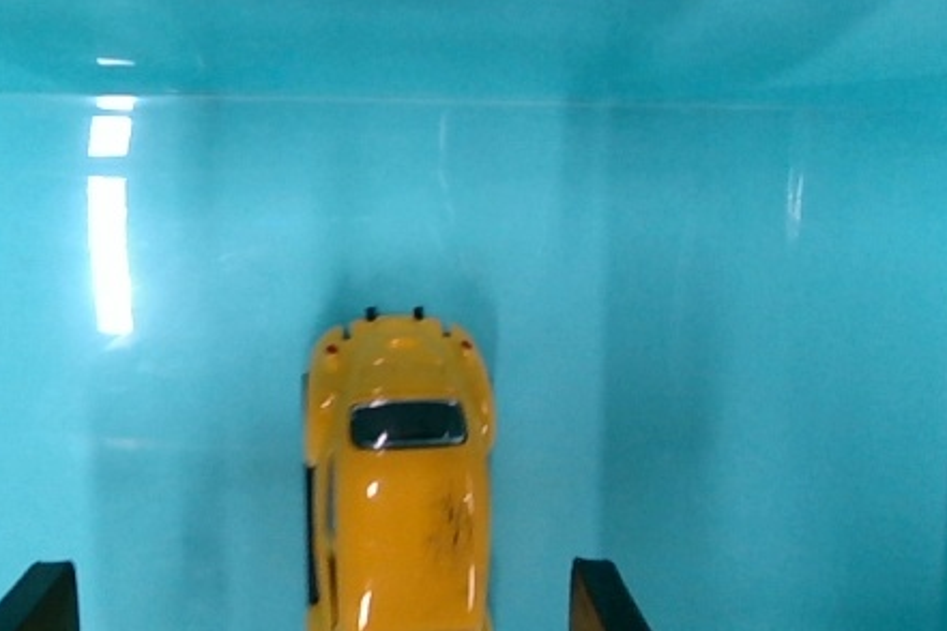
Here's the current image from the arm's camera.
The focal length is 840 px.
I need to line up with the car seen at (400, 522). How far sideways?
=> Maybe 15 millimetres to the right.
